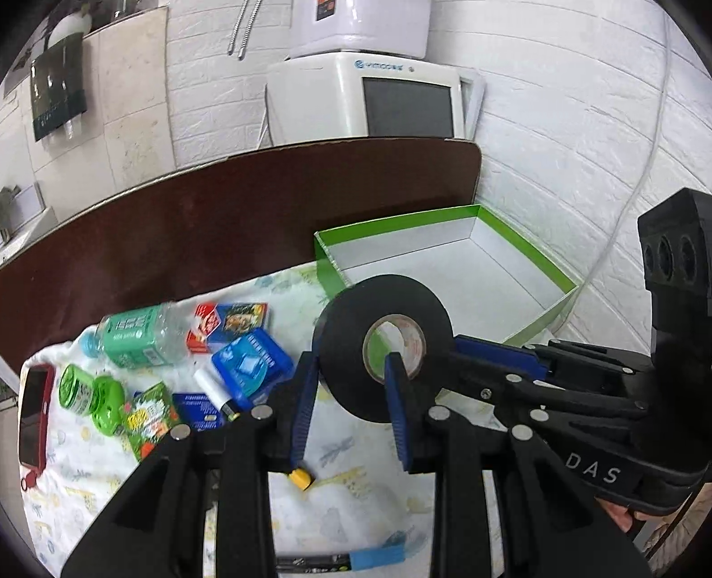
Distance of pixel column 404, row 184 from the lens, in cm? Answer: about 34.0 centimeters
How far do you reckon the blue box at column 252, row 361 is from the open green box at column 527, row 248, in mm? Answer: about 378 millimeters
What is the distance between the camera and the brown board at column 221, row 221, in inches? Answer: about 10.2 inches
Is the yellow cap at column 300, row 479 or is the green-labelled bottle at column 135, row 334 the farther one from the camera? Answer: the green-labelled bottle
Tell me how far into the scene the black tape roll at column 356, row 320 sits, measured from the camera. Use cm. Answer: about 12.7 centimeters
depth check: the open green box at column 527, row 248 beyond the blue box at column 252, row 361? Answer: yes
